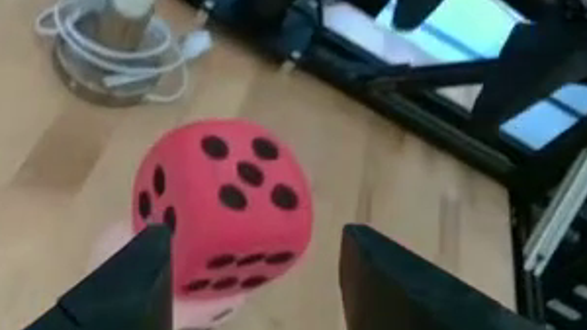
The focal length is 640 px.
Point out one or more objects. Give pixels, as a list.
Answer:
- red die (222, 207)

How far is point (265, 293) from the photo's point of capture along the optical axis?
51.4 cm

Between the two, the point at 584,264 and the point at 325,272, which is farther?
the point at 584,264

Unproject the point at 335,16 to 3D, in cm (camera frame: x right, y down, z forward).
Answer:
(4.8, -18.0, 77.6)

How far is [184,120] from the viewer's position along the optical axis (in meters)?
0.58

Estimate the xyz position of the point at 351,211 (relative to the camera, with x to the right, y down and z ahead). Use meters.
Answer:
(0.052, 0.044, 0.623)

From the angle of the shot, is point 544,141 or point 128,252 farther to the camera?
point 544,141

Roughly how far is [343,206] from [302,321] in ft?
0.46

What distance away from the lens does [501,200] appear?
76.4cm

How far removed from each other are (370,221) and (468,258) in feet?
0.38

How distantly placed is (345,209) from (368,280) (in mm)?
528

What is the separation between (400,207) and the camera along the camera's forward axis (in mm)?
664

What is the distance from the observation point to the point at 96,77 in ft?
1.73

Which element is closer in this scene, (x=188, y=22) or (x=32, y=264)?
(x=32, y=264)

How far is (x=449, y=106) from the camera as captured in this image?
760 mm

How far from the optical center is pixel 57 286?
16.62 inches

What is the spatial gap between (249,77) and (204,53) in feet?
0.17

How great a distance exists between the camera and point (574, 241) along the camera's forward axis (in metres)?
0.80
